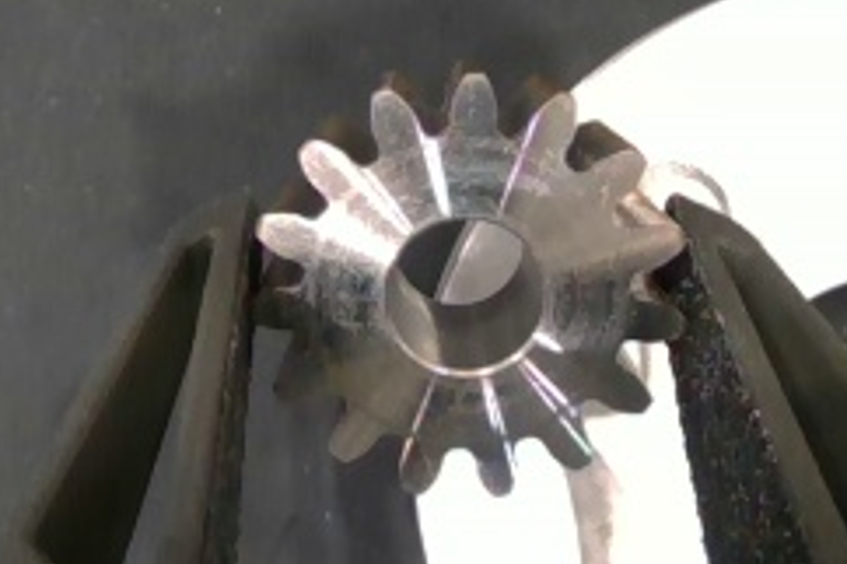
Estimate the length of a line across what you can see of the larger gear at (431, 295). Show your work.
Real size ~ 3.8 cm
Edge pixels: (301, 338), (667, 218)
Apparent size = sqrt((667 - 301)**2 + (338 - 218)**2) = 385 px
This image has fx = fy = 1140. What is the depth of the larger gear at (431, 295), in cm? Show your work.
Depth = focal length * real size / apparent size = 1140 * 3.8 / 385 = 11.3 cm
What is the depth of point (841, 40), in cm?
16.0
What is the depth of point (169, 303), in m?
0.101
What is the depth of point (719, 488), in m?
0.102
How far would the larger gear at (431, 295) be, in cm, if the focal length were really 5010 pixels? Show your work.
Depth = focal length * real size / apparent size = 5010 * 3.8 / 385 = 49.4 cm
